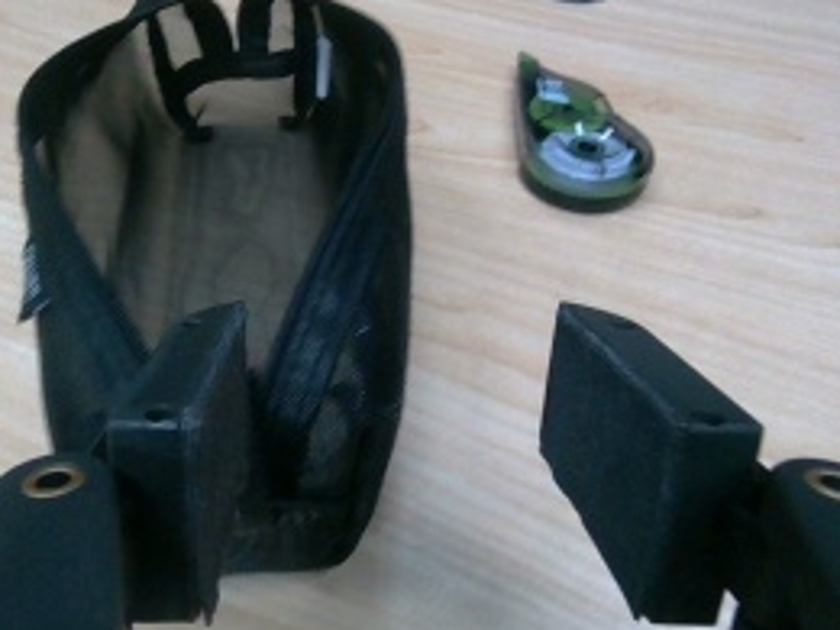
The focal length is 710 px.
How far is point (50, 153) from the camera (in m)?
0.171
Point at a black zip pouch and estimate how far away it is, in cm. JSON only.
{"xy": [211, 137], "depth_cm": 29.6}
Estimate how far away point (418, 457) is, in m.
0.197
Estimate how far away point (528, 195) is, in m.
0.271
